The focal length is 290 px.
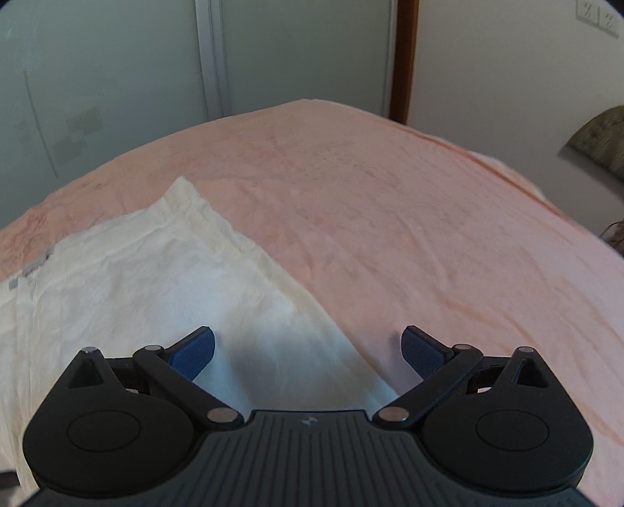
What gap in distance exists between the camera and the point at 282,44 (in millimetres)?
699

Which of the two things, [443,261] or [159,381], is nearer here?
[159,381]

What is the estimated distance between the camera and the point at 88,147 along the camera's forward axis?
51.3 cm

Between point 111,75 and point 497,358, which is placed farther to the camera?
point 111,75

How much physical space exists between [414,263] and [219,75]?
2.429 feet

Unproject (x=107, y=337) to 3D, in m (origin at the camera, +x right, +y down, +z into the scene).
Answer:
(-0.116, 0.042, 0.133)

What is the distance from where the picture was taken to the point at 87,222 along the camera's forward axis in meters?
0.21

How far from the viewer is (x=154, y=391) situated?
0.232 ft

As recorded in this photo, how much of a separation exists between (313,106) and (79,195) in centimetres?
35.3

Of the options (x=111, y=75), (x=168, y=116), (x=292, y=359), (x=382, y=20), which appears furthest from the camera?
(x=382, y=20)

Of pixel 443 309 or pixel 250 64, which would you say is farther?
pixel 250 64

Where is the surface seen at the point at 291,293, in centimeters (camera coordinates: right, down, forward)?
(-1.1, 1.7, 16.9)

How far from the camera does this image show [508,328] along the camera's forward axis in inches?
5.90

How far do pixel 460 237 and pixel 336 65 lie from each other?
3.086 ft

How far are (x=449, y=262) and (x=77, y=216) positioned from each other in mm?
337

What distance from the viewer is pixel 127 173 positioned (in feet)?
0.89

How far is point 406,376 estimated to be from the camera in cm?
13.3

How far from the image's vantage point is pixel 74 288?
153 millimetres

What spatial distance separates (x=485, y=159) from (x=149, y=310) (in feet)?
1.23

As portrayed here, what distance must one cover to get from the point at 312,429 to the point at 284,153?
283 mm

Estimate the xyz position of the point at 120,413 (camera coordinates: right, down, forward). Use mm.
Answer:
(-43, 34, 49)

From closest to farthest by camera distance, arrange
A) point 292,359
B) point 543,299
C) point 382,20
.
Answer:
1. point 292,359
2. point 543,299
3. point 382,20

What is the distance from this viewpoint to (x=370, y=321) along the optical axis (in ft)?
0.52
